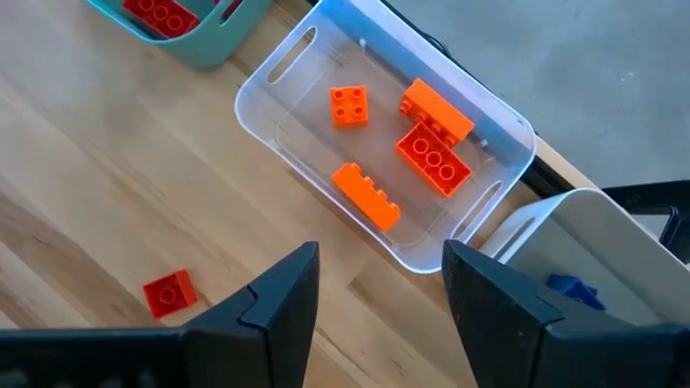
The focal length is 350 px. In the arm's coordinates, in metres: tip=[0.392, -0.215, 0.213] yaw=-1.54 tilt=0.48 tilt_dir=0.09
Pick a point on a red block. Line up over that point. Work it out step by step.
Red block: at (170, 295)
Going straight down, the gripper lands at: (369, 242)
Offset right in the picture ≈ -0.175 m
Offset up in the picture ≈ -0.047 m
Picture right, in the arm's axes = (cos(yaw), sin(yaw)) = (cos(-1.54), sin(-1.54)) = (0.031, -1.000)
Picture up, in the arm's axes = (-sin(yaw), cos(yaw)) = (1.000, 0.031)
Move = offset right · picture right + offset up · picture up = -0.175 · (0.031, -1.000) + (-0.047) · (1.000, 0.031) = (-0.052, 0.174) m
New position = tip + move = (0.392, -0.215) + (-0.052, 0.174) = (0.340, -0.041) m
Length of the move = √((-0.052)² + 0.174²) = 0.182 m
Lined up before the move (within 0.02 m)? 0.182 ≥ 0.02, so no
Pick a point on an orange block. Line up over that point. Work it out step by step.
Orange block: at (370, 198)
Going straight down, the gripper lands at: (369, 242)
Offset right in the picture ≈ -0.001 m
Offset up in the picture ≈ 0.037 m
Picture right, in the arm's axes = (cos(yaw), sin(yaw)) = (cos(-1.54), sin(-1.54)) = (0.031, -1.000)
Picture up, in the arm's axes = (-sin(yaw), cos(yaw)) = (1.000, 0.031)
Move = offset right · picture right + offset up · picture up = -0.001 · (0.031, -1.000) + 0.037 · (1.000, 0.031) = (0.037, 0.002) m
New position = tip + move = (0.392, -0.215) + (0.037, 0.002) = (0.429, -0.213) m
Length of the move = √(0.037² + 0.002²) = 0.037 m
Lined up before the move (within 0.02 m)? 0.037 ≥ 0.02, so no
